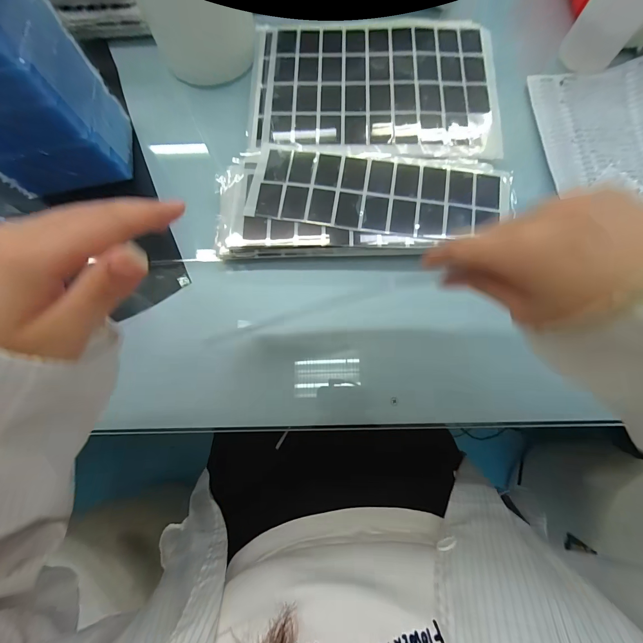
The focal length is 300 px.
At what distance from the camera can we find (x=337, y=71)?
0.373m

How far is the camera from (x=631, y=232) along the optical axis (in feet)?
0.429

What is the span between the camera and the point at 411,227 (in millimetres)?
317

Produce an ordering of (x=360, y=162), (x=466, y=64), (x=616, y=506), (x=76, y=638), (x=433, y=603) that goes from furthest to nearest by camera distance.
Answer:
(x=616, y=506) → (x=466, y=64) → (x=360, y=162) → (x=76, y=638) → (x=433, y=603)

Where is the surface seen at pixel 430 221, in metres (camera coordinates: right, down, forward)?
(0.114, -0.104, 0.317)

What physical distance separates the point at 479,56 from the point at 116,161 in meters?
0.447

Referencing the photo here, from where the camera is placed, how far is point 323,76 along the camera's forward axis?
1.217 feet

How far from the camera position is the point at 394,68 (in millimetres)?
371

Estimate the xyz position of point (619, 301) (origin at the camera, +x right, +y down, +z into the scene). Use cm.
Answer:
(12.3, -0.8, 12.6)

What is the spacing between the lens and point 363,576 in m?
0.241

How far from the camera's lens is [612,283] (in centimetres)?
12.5

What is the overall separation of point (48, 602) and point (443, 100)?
24.19 inches

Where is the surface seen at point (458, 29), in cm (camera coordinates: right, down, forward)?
(17.4, -37.1, 38.7)

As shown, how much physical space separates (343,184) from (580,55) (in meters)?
0.362

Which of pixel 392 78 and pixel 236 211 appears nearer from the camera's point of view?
pixel 236 211

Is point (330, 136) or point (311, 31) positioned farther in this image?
point (311, 31)

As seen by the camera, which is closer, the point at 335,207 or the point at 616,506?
the point at 335,207

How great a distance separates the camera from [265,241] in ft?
1.042

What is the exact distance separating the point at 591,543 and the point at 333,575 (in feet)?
2.210

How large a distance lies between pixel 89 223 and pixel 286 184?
0.217 m

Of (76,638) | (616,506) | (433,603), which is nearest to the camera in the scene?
(433,603)

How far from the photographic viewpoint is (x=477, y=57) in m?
0.375

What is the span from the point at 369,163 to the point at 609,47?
33.1 cm
